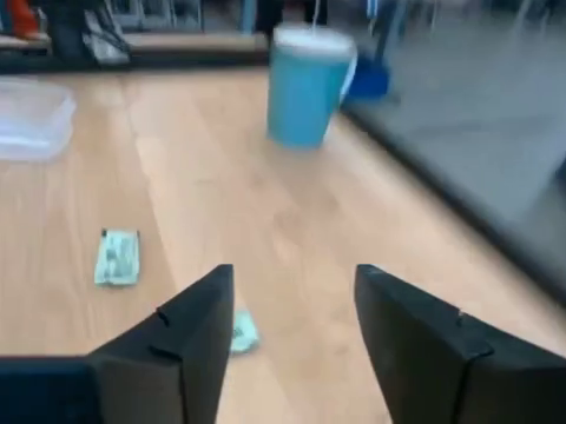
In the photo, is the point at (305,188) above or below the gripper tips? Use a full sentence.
The point at (305,188) appears above the gripper tips in the photo.

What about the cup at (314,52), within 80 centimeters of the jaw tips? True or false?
True.

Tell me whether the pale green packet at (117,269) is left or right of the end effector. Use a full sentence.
Relative to the end effector, the pale green packet at (117,269) falls on the left.

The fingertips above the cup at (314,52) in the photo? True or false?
False.

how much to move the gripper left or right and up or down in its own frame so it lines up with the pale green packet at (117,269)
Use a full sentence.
The in-plane displacement from the gripper axis to the pale green packet at (117,269) amounts to 120 millimeters left and 90 millimeters down.

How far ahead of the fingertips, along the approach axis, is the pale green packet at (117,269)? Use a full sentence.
Measured along the approach axis, the fingertips are short of the pale green packet at (117,269) by 169 millimeters.

